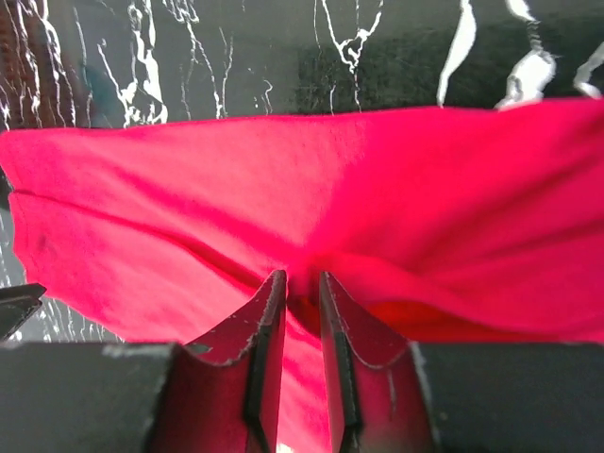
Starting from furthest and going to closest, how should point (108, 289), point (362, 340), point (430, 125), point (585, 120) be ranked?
point (108, 289), point (430, 125), point (585, 120), point (362, 340)

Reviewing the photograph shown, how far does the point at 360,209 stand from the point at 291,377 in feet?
0.367

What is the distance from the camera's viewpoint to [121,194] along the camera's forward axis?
29.5 cm

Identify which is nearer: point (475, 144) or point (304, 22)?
point (475, 144)

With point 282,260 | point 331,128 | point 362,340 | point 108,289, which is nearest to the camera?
point 362,340

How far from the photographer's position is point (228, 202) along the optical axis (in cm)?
22.5

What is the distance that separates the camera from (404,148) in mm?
151

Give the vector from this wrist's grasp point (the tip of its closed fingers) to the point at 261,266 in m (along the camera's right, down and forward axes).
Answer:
(-0.024, 0.001, 0.065)

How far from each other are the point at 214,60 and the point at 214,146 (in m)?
0.048

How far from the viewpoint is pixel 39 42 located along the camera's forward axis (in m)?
0.322

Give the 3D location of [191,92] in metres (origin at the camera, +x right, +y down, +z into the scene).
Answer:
(-0.070, -0.085, 0.226)

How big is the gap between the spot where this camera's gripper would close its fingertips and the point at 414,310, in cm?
5.4

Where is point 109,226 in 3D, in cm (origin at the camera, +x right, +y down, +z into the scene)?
(-16.7, -0.4, 31.3)

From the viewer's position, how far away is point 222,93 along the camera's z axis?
0.211 meters

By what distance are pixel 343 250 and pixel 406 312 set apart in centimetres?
4.0

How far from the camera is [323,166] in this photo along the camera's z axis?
0.577 feet

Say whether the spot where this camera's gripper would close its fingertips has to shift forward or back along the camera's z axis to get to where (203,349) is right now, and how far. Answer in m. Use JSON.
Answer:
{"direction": "back", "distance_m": 0.076}

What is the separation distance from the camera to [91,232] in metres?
0.337

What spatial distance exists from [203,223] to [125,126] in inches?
4.22

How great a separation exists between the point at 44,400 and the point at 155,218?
0.258 m

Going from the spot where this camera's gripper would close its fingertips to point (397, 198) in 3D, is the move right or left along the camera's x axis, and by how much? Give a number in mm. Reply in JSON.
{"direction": "right", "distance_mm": 41}

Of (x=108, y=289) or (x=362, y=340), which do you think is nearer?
(x=362, y=340)

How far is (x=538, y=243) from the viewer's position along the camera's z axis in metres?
0.134

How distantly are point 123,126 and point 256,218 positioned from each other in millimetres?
144

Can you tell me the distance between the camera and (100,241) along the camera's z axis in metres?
0.331

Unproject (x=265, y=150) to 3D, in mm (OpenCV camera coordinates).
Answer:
(-21, -43, 198)

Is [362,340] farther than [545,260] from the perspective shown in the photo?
No
